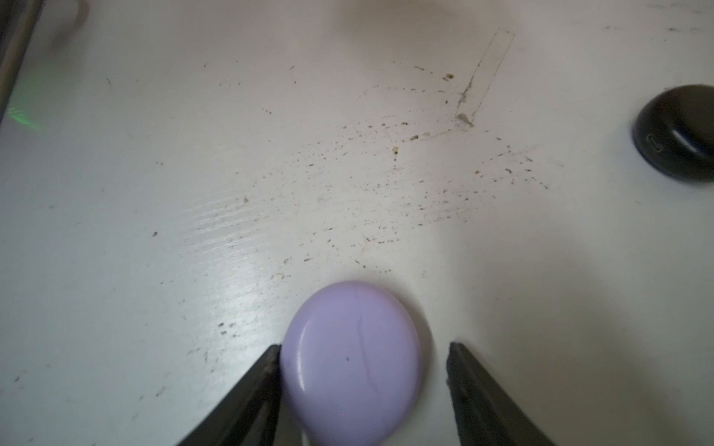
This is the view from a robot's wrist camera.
### Tell me how far into the scene the lavender case @ (351, 371) sits, measured from the camera.
Estimated at 8.1 centimeters.

### Let me know the depth of the surface at (479, 65).
The camera is 16.0 centimeters from the surface at (479, 65).

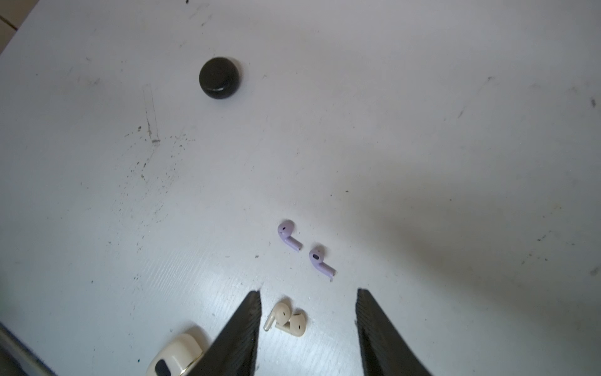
### Tell me how far into the scene the surface at (426, 320) sits, measured from the camera.
Estimated at 19.6 centimeters.

### Let me know the depth of the surface at (485, 138).
The camera is 22.1 centimeters from the surface at (485, 138).

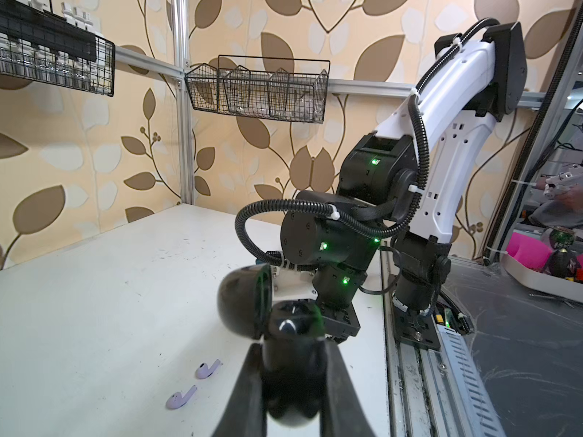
### Tell me how far into the scene the surface at (251, 313) sits, measured from the camera.
Estimated at 8.6 centimeters.

### Let me know the depth of the surface at (465, 218).
The camera is 69.1 centimeters from the surface at (465, 218).

